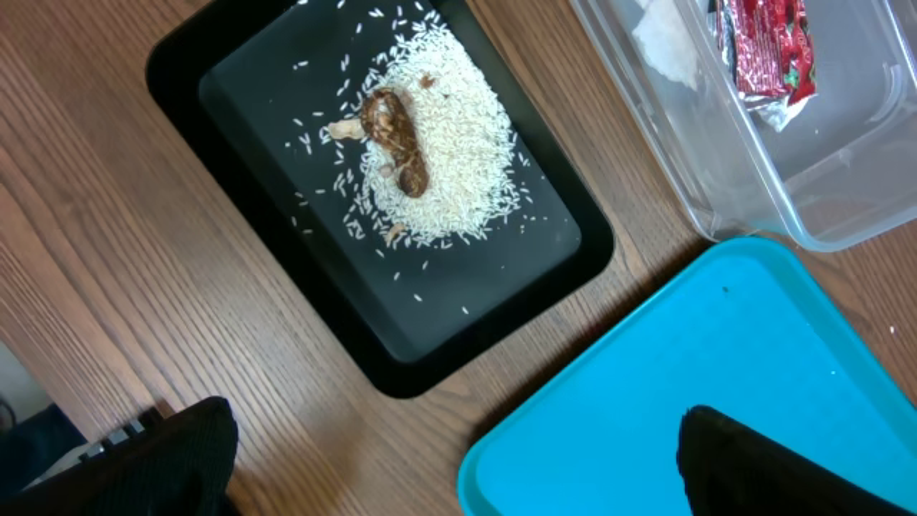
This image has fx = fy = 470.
For the fingertips to be even with the tub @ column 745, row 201, the arm must advance 7.8in.
In this image, the black tray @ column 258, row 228 sits on the gripper's left.
The approach-axis offset between the TCP and the black tray is 9.1in.
